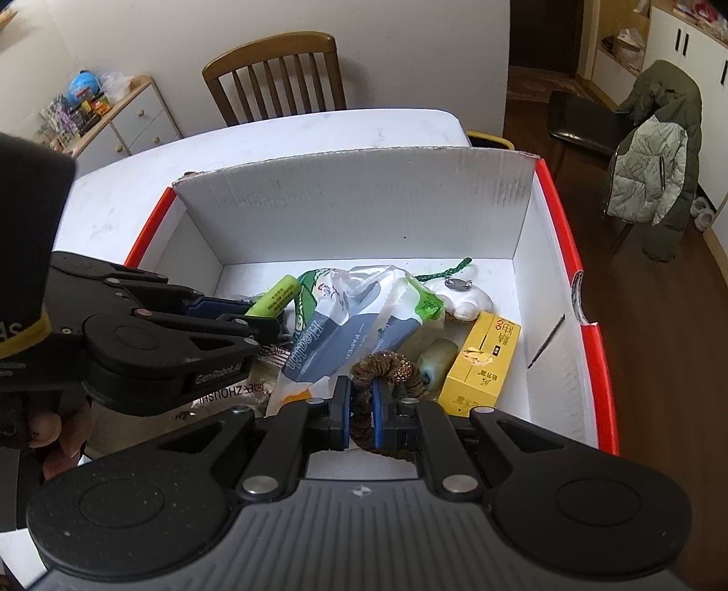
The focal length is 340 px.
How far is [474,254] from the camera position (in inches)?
10.71

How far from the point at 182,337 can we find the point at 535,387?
205mm

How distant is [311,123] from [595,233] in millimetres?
1293

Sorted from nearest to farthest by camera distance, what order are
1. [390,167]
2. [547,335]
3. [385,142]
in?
[547,335], [390,167], [385,142]

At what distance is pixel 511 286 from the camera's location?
0.26 m

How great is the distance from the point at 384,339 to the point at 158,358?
0.371 ft

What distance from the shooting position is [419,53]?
2.896ft

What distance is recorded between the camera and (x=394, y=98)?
1.04 m

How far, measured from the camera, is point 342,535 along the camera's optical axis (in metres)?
0.04

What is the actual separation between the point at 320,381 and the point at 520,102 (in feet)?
7.83

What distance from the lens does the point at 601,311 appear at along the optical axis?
3.285 feet

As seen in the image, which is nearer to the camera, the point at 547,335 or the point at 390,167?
the point at 547,335

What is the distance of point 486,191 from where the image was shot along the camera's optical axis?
21.7 centimetres

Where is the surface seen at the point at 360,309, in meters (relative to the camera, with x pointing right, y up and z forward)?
(0.000, -0.003, 0.198)

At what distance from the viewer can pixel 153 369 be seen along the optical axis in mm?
90

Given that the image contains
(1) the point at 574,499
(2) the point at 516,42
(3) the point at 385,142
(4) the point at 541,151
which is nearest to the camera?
(1) the point at 574,499

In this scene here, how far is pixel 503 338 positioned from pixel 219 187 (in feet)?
0.76

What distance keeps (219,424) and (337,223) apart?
0.21 meters

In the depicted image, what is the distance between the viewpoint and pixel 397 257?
0.29 m

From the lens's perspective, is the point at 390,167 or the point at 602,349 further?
the point at 390,167

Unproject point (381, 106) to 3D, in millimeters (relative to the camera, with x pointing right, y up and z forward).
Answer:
(78, 708, 1072)

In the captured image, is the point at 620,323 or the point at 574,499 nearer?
the point at 574,499

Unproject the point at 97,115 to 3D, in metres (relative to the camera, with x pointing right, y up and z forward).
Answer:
(-0.903, 0.647, 0.765)
